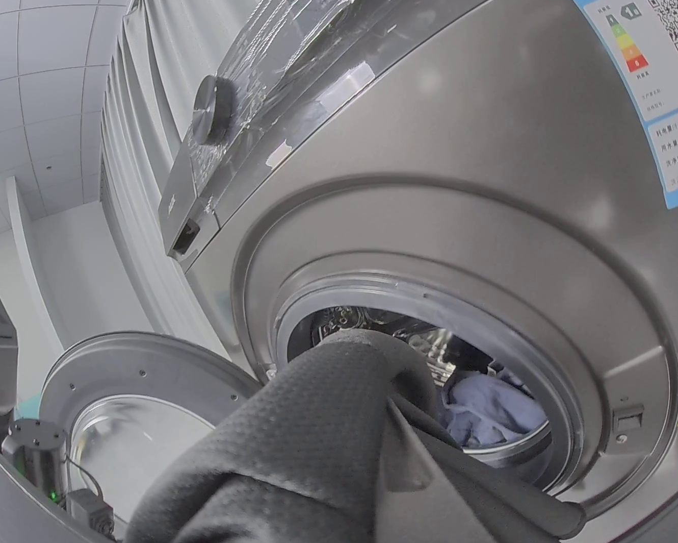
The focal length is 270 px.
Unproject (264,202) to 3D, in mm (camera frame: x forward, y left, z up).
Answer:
(208, 61, 56)

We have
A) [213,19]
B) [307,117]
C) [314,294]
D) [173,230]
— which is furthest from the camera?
[213,19]

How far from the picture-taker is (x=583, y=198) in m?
0.088

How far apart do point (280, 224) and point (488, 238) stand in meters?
0.158

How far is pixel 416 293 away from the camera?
0.165 metres

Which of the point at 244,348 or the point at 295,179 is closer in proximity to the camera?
the point at 295,179

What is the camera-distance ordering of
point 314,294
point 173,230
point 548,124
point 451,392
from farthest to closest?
point 451,392
point 173,230
point 314,294
point 548,124

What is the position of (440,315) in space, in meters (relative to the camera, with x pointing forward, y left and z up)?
(0.157, -0.062, -0.028)

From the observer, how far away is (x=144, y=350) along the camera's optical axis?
1.029 feet

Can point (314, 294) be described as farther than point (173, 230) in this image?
No

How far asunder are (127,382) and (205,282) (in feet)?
0.609

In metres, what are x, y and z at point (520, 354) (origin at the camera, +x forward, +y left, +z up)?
(0.137, -0.109, -0.052)

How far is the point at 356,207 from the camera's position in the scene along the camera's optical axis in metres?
0.165

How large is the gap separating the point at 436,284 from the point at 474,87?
0.112 meters

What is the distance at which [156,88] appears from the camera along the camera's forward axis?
1.082m

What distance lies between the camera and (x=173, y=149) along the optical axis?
1168mm

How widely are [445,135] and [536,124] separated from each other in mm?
43

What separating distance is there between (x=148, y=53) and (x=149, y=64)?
0.264ft

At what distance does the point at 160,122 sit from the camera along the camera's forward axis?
3.750 feet

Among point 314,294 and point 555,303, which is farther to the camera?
point 314,294

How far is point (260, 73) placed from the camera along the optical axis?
15.5cm

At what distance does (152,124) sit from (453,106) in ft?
5.784

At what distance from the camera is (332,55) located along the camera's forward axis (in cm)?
12.1
